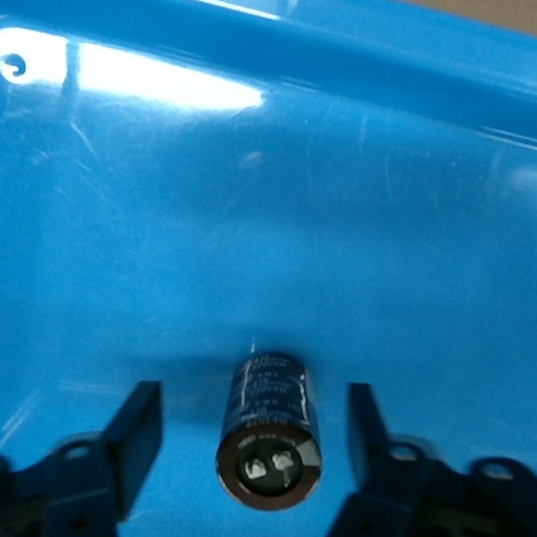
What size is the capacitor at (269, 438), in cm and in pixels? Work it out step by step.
Actual size ≈ 5.0 cm
Opposite edges: (269, 351), (269, 511)
Size in pixels = 511 - 351 = 160 px
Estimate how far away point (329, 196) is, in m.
0.162
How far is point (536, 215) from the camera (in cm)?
16.3
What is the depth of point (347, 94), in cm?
15.2
